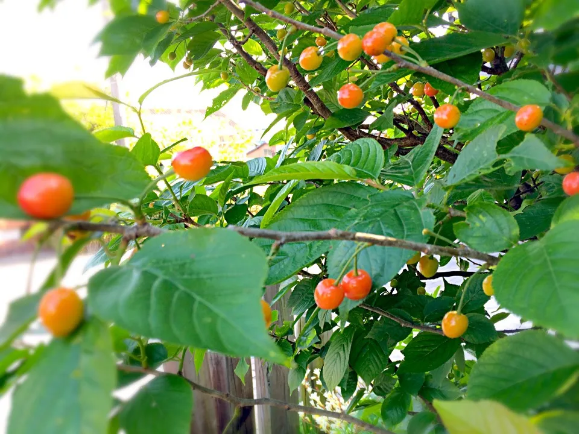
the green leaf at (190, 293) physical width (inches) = 1.8
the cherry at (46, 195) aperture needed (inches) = 0.8
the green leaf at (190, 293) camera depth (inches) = 9.0
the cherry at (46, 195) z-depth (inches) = 8.1
